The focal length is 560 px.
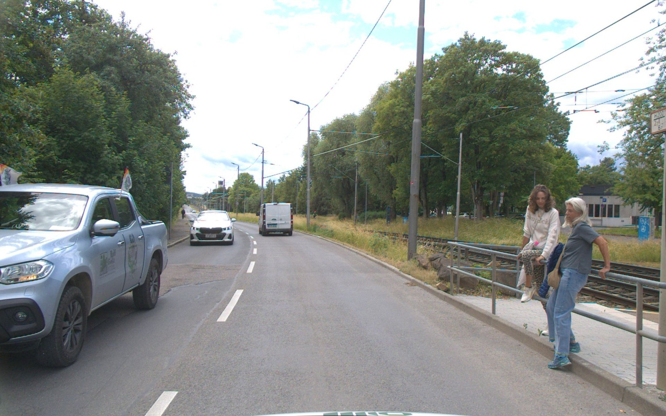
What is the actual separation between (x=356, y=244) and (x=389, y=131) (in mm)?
37534

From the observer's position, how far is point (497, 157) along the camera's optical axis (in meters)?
47.9

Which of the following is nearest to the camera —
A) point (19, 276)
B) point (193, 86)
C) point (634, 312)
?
point (19, 276)

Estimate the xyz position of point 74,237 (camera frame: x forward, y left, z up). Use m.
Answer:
(6.07, 2.86, -0.34)

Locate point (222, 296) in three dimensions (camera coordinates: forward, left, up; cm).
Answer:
(991, 204, -154)

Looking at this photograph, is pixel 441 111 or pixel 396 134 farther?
pixel 396 134

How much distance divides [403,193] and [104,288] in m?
53.4

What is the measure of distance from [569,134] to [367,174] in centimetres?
2624

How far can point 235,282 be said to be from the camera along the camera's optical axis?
38.9 feet

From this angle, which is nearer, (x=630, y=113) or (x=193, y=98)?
(x=630, y=113)

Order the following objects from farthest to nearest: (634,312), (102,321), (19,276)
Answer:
(634,312), (102,321), (19,276)

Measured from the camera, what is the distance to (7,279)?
4.85m

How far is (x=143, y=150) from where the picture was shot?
22857mm

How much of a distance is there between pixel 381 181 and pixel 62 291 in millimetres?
69746

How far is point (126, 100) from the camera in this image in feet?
75.6

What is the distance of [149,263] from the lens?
8.27m

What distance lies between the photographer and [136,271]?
7622 mm

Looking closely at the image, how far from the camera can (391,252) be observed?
1771 centimetres

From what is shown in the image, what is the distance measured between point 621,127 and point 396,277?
2078 centimetres

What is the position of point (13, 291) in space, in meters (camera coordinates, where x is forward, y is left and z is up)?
(5.20, 3.01, -0.76)

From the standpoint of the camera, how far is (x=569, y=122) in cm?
6105

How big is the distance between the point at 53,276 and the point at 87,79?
17758 mm

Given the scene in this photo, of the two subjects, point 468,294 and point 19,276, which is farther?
point 468,294
